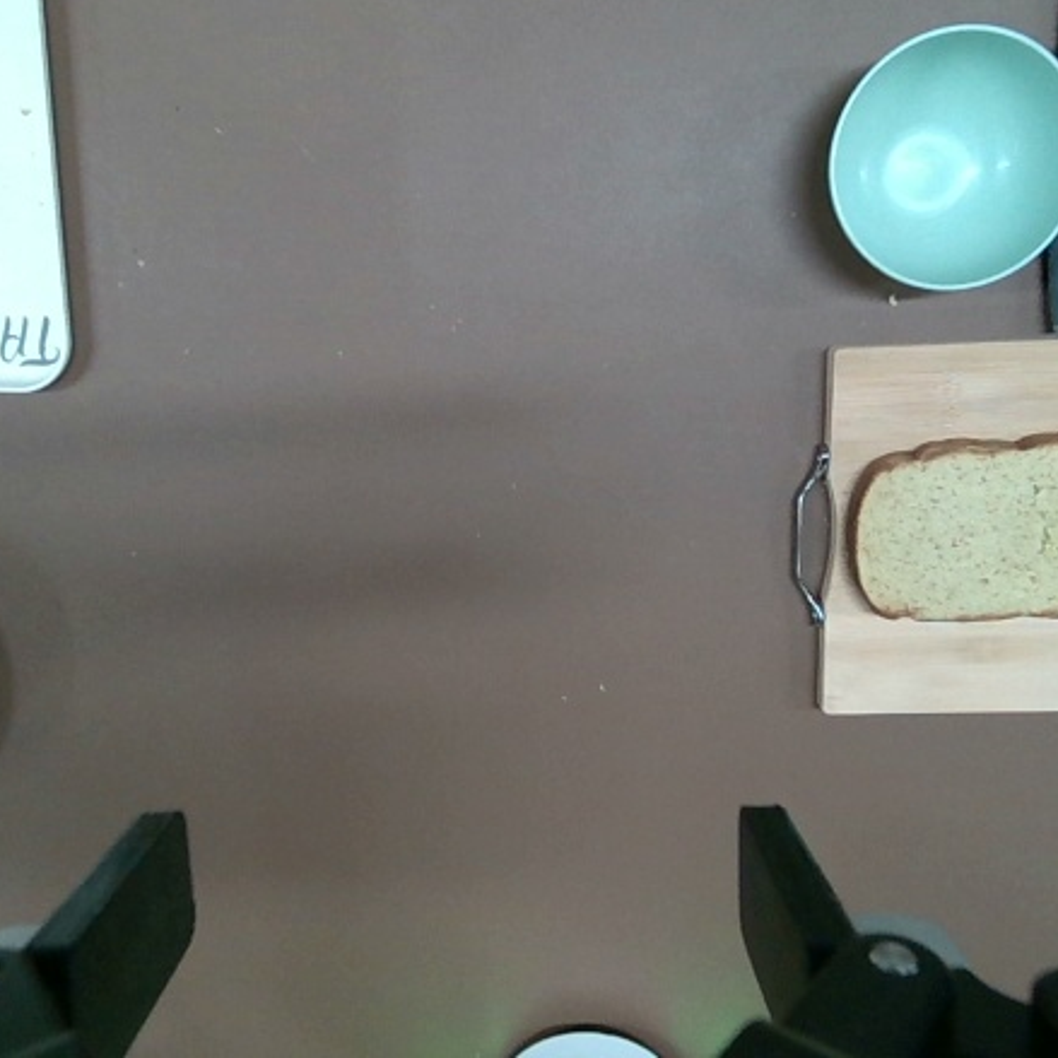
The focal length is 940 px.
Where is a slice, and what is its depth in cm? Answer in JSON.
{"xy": [965, 529], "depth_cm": 55.8}
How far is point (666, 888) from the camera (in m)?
0.643
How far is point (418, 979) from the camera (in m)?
0.671
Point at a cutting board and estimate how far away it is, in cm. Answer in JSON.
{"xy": [895, 396], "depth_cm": 55.3}
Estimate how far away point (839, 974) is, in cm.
10.2
